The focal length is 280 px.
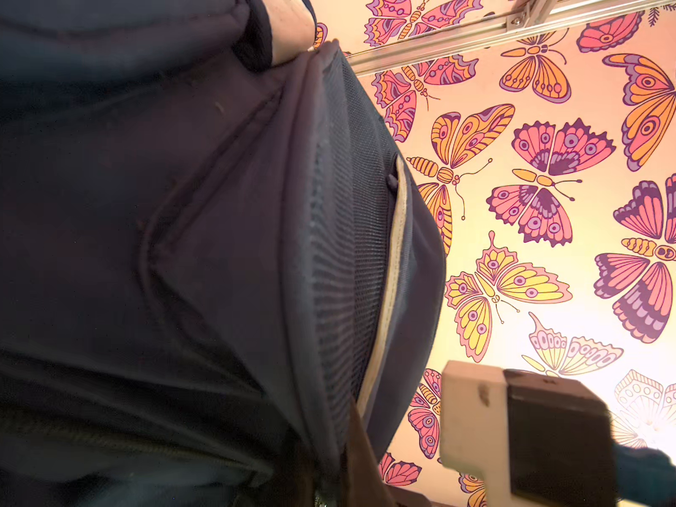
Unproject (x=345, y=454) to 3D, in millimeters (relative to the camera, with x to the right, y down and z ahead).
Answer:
(2, 44, 68)

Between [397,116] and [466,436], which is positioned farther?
[397,116]

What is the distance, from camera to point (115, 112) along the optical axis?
64mm

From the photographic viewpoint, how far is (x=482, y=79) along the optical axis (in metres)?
0.609

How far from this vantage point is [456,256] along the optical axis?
65.9 cm

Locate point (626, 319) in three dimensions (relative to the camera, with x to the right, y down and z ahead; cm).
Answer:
(56.4, 11.9, 58.8)

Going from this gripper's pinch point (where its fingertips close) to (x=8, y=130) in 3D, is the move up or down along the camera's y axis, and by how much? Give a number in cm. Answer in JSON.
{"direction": "up", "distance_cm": 7.3}

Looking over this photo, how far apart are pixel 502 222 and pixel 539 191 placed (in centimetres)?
8.6

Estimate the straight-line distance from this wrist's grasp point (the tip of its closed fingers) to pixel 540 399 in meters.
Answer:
0.066

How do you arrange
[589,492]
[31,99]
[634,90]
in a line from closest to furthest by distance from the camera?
[31,99]
[589,492]
[634,90]

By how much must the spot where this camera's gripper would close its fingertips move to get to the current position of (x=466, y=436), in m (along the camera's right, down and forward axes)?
(0.047, 0.006, 0.000)

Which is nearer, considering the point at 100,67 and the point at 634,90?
the point at 100,67

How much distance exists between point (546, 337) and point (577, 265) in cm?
15.2

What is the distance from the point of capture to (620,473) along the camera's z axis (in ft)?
0.271

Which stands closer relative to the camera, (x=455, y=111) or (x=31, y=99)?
(x=31, y=99)

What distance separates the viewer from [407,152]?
0.664 meters

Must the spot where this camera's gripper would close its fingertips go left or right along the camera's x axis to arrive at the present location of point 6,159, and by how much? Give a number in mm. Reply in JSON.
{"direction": "left", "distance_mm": 63}

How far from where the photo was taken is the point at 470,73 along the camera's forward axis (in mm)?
614

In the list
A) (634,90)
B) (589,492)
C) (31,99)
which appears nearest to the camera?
(31,99)

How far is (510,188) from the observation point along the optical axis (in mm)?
617

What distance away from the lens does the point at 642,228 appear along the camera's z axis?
1.857 feet

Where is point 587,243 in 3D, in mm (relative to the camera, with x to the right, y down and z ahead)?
(497, -20, 591)

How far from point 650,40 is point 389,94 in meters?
0.462

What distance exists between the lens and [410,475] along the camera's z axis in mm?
743

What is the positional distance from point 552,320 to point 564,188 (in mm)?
256

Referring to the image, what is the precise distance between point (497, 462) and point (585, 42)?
0.767 meters

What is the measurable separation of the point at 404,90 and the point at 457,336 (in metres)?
0.543
